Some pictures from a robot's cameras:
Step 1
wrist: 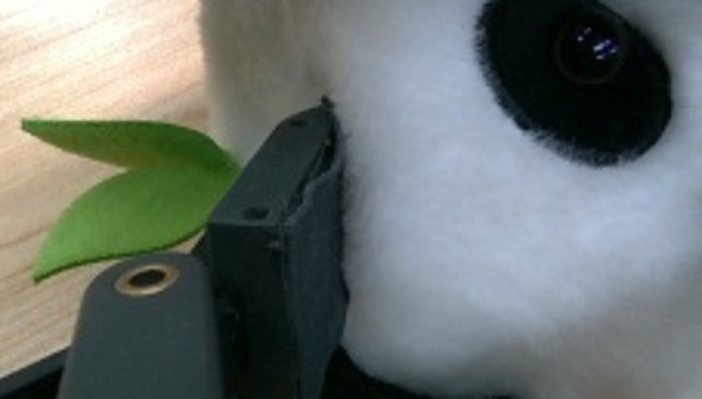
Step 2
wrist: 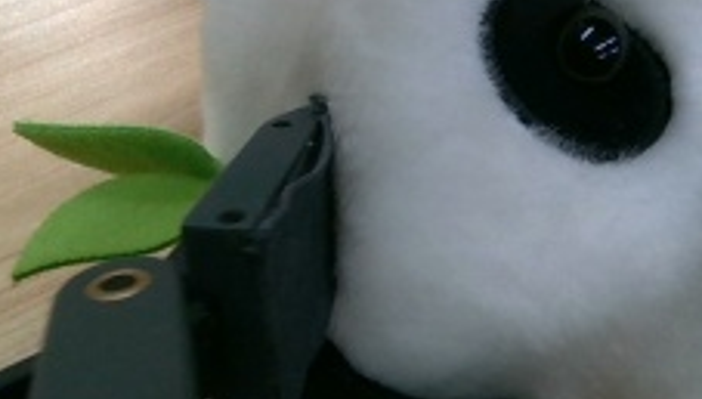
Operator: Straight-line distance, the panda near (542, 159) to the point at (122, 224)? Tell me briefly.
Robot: It's about 6.8 centimetres.
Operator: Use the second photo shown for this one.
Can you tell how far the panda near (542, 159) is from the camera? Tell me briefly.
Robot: Approximately 7.6 centimetres.
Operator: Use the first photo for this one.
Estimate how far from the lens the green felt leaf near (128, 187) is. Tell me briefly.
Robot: Estimated at 11.5 centimetres.
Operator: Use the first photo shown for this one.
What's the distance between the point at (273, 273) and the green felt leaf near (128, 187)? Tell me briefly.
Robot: I get 5.5 centimetres.
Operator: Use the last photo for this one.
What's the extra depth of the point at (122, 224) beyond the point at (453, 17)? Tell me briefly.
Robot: 3.5 centimetres more distance.
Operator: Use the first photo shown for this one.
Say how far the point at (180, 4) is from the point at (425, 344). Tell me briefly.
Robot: Somewhere around 14.9 centimetres.
